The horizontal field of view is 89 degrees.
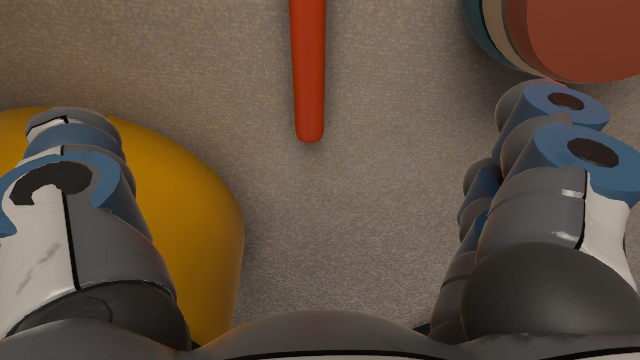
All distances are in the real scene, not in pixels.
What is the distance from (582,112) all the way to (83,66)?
0.890ft

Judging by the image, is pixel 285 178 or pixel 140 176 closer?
pixel 140 176

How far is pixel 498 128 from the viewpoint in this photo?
105mm

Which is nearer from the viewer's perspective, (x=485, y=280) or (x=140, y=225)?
(x=485, y=280)

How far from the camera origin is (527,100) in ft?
0.287

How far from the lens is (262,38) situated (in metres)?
0.213

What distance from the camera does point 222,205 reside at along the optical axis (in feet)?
0.914

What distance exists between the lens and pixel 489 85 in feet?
0.798

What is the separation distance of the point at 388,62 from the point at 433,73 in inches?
1.37

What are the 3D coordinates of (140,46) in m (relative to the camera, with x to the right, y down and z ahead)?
(-0.117, -0.087, 0.213)

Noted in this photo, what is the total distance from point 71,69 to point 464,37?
266mm

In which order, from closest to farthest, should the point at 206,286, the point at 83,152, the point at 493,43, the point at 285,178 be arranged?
the point at 83,152, the point at 493,43, the point at 206,286, the point at 285,178

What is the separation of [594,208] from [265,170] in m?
0.251

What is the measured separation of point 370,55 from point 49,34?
206 millimetres

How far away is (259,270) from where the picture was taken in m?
0.399

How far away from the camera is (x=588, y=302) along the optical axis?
0.044 meters

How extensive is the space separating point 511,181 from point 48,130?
4.61 inches

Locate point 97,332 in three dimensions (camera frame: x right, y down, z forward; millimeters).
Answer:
(-30, 20, 44)

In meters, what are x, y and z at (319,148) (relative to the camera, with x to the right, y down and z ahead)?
(0.000, -0.027, 0.276)

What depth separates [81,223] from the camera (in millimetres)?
64

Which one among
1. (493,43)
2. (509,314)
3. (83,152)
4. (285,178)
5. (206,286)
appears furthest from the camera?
(285,178)

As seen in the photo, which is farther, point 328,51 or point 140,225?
point 328,51

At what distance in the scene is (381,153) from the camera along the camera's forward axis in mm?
283
